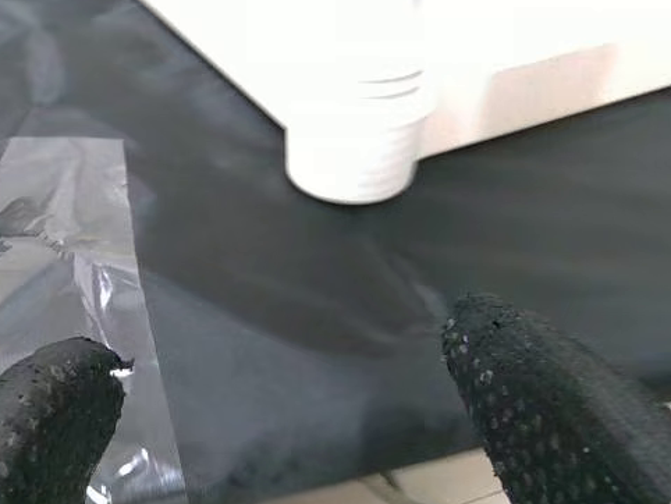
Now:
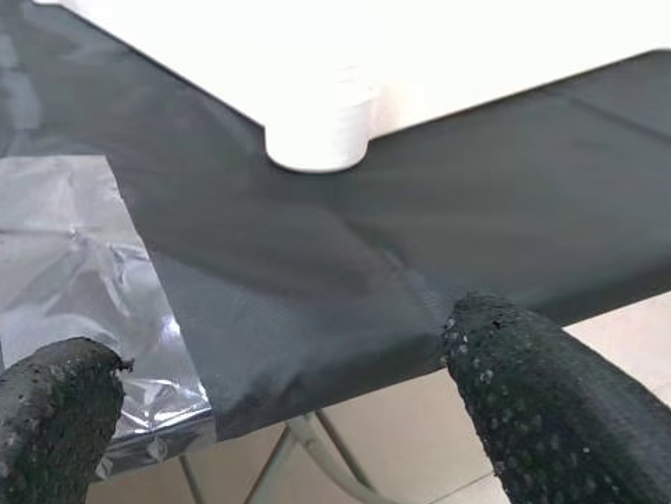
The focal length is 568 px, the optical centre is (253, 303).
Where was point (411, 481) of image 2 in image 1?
[441, 480]
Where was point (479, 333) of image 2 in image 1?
on the gripper
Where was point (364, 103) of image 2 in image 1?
moved
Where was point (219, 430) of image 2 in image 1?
moved
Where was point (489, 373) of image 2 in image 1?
on the gripper
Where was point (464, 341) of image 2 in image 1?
on the gripper
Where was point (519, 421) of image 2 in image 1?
on the gripper
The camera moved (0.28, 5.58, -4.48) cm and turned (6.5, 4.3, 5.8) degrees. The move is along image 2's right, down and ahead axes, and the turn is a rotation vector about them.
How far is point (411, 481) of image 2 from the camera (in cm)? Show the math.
Same point in image 1: (441, 480)
Lens distortion: small
Corrected for the turn = (441, 480) rotated by (-6.5, -4.3, -5.8) degrees = (422, 530)
Parallax in y = 530 - 481 = 49 px
Pixels from centre = 530 - 303 = 227 px
Depth = (focal length · move down - pixels from centre · move ahead) / parallax = (568 · 5.58 - 227 · (-4.48)) / 49 = (3169.44 - (-1016.96)) / 49 = 4186.4 / 49 = 85.4 cm
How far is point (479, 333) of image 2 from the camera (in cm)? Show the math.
Same point in image 1: it moves with the camera, so can't triangulate
Estimated depth ≈ 9.0 cm
